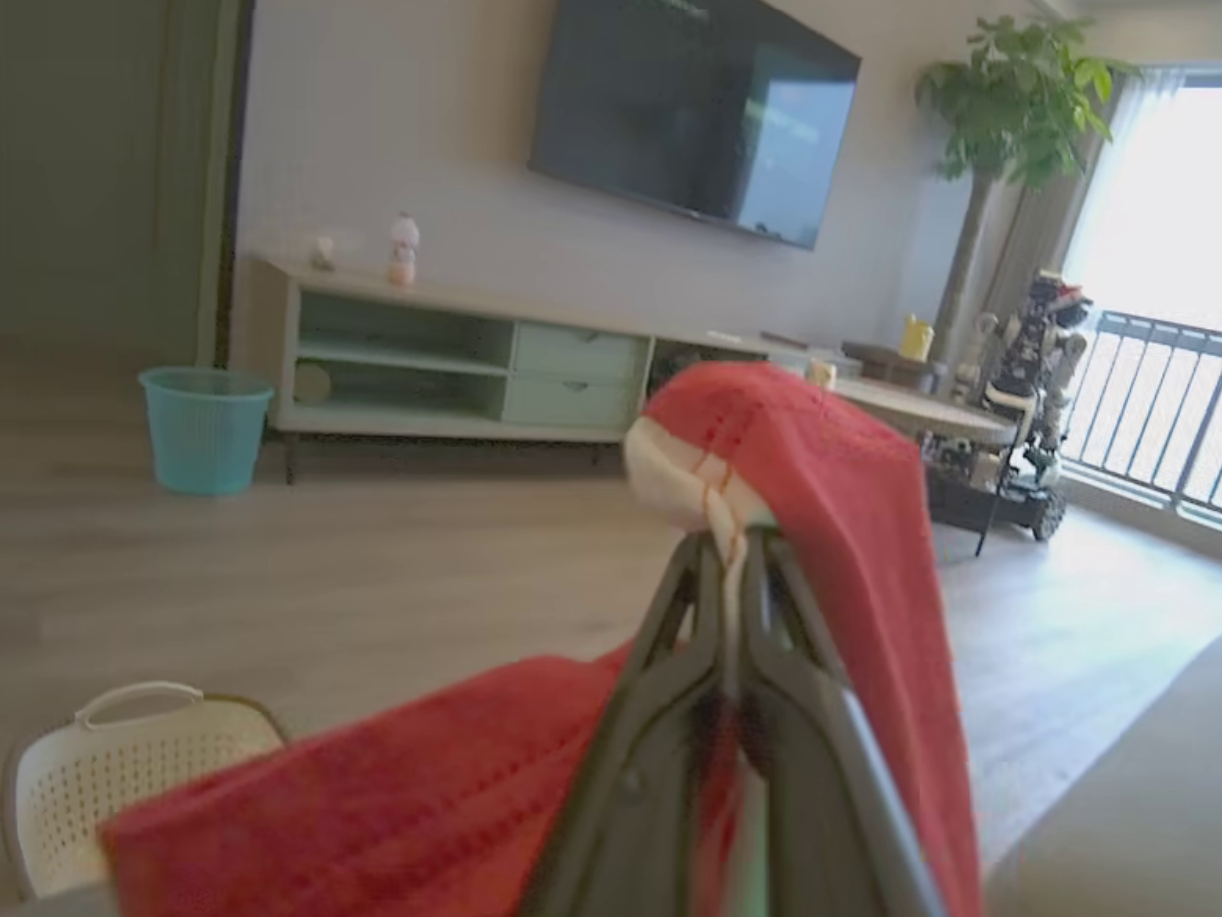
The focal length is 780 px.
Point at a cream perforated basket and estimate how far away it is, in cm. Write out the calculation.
Pixel: (96, 765)
Edge pixels: (11, 850), (220, 696)
Size in the image = sqrt((220 - 11)^2 + (850 - 696)^2) = 260 px
Physical size: about 24.9 cm
Distance from the camera = focal length * physical size / size in the image = 780 * 24.9 / 260 = 74.7 cm
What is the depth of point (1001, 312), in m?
3.521
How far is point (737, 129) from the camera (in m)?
2.354
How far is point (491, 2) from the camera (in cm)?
195.4
